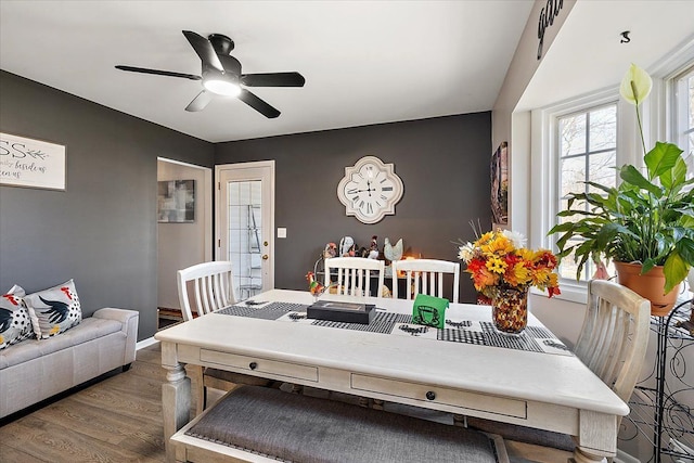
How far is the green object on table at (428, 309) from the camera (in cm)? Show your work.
Edge pixels: (412, 307), (445, 314)
True size ~ 16.2 cm
Size in pixels = sqrt((445 - 412)**2 + (314 - 307)**2) = 34 px
Focal length ~ 310 px
Distance = focal length * true size / size in pixels = 310 * 16.2 / 34 = 147.7 cm
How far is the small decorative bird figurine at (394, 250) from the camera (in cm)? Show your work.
Edge pixels: (388, 238), (388, 261)
True size ~ 24.0 cm
Size in pixels = 261 - 238 = 23 px
Distance = focal length * true size / size in pixels = 310 * 24.0 / 23 = 323.5 cm
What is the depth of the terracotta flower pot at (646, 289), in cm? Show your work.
Edge pixels: (613, 262), (668, 313)
True size ~ 27.6 cm
Size in pixels = sqrt((668 - 613)**2 + (313 - 262)**2) = 75 px
Distance = focal length * true size / size in pixels = 310 * 27.6 / 75 = 114.1 cm
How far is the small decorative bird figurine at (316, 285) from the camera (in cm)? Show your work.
Edge pixels: (307, 273), (323, 292)
True size ~ 14.8 cm
Size in pixels = sqrt((323 - 307)**2 + (292 - 273)**2) = 25 px
Distance = focal length * true size / size in pixels = 310 * 14.8 / 25 = 183.5 cm
